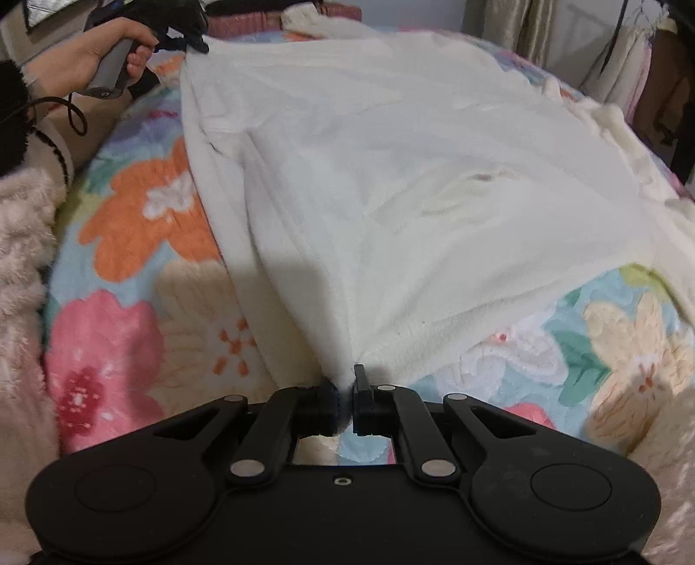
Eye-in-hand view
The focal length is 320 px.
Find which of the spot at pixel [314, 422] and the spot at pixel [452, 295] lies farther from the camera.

the spot at pixel [452, 295]

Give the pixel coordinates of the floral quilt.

[143, 226]

